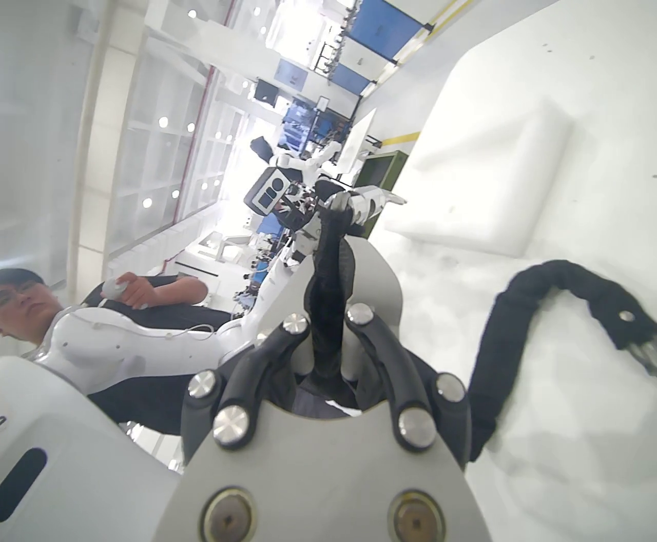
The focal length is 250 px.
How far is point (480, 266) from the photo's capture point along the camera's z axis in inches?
11.79

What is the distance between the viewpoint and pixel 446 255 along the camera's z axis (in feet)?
1.186

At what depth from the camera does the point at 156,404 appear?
52.8 cm

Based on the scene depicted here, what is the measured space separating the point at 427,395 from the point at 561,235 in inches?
9.94

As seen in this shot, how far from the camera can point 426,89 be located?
2881mm

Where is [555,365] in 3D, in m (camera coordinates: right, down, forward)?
(0.186, 0.085, 0.191)

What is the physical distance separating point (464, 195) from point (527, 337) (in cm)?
20.7

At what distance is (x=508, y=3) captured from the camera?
175.9cm

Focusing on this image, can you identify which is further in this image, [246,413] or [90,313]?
[90,313]

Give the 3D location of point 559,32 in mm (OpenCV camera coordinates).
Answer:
(301, -300, 280)

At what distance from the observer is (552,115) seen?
0.231 metres

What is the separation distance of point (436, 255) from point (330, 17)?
6.638 metres

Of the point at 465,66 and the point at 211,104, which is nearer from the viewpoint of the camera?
the point at 465,66

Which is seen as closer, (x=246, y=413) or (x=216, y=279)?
(x=246, y=413)

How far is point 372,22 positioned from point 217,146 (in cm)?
438.2

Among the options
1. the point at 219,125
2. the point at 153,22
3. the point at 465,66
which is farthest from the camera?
the point at 219,125

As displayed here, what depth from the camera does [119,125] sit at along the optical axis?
3326 mm

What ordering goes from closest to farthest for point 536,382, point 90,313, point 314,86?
point 536,382
point 90,313
point 314,86

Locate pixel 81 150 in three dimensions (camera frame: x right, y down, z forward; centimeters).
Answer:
(-357.4, -160.9, 326.4)

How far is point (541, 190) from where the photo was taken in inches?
9.60

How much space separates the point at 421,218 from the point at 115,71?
16.108 feet

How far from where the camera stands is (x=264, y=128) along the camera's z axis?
6.333m

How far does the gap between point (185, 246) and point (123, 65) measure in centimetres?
367.3
